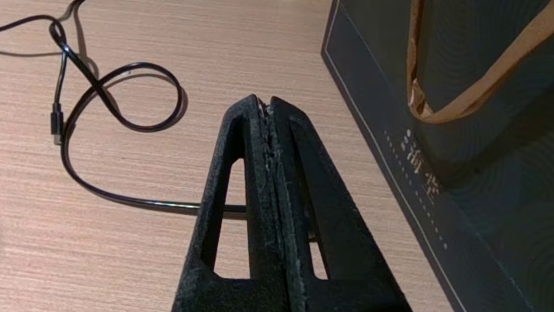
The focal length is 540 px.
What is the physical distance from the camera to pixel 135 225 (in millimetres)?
319

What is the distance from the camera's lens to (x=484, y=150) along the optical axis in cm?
26.3

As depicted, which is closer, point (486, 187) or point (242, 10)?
point (486, 187)

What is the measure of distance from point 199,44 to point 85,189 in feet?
0.566

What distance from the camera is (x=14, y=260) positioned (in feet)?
0.958

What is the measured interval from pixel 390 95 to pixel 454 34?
8.3 cm

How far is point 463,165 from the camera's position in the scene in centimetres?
28.1

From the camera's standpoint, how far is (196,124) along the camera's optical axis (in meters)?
0.381

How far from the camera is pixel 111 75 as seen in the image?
0.401 m

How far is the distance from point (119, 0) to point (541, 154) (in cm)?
38.6

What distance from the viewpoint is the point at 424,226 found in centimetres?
33.0

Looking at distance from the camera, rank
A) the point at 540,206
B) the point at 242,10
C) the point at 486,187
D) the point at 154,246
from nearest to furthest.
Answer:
the point at 540,206
the point at 486,187
the point at 154,246
the point at 242,10

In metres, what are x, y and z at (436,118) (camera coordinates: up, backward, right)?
(0.016, -0.235, 0.068)

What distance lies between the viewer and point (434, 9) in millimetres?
275

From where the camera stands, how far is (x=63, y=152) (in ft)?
1.138

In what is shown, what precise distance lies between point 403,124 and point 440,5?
84mm

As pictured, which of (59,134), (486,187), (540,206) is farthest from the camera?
(59,134)

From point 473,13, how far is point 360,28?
124mm

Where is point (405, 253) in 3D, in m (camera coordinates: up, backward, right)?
(-0.060, -0.335, 0.078)

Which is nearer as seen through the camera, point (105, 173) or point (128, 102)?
point (105, 173)

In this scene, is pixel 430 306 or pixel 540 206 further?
pixel 430 306

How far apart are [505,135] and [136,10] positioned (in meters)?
0.344

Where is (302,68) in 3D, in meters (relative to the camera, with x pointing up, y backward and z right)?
(0.072, -0.437, 0.020)
